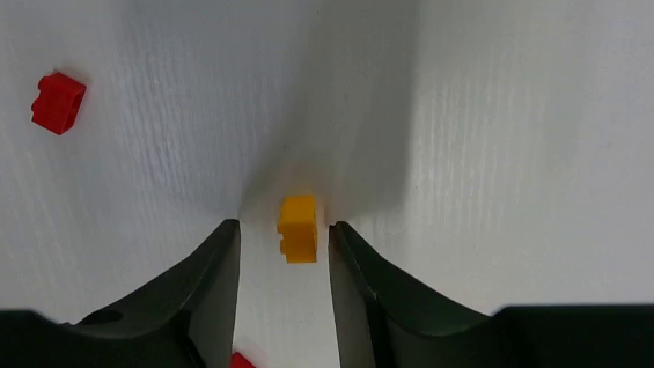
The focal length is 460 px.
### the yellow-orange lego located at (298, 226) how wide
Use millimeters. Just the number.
12

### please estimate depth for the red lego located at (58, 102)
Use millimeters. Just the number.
136

